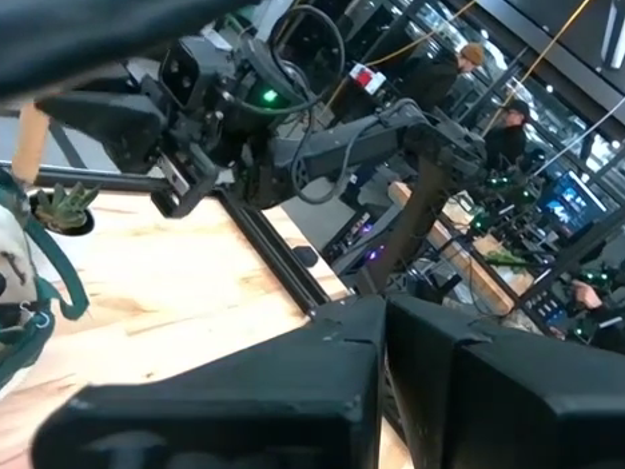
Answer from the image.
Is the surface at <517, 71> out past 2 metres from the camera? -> yes
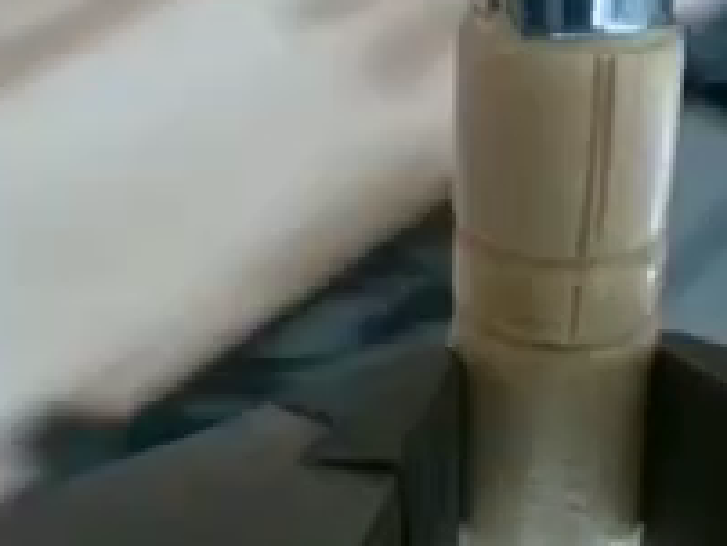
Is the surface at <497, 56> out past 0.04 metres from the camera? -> yes
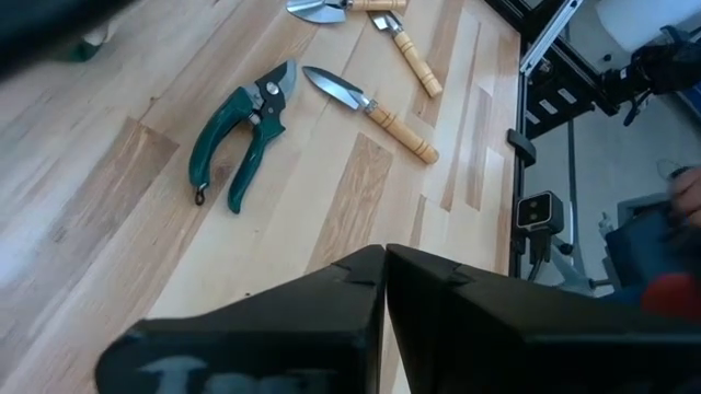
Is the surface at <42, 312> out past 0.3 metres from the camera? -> no
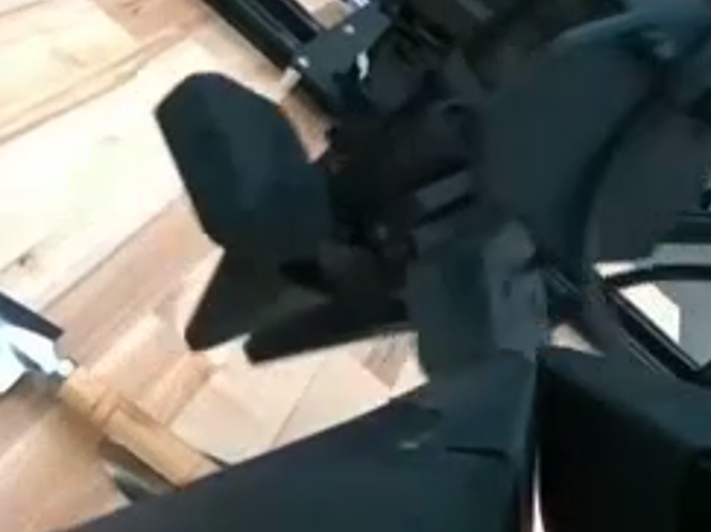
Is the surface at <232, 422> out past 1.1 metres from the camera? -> no
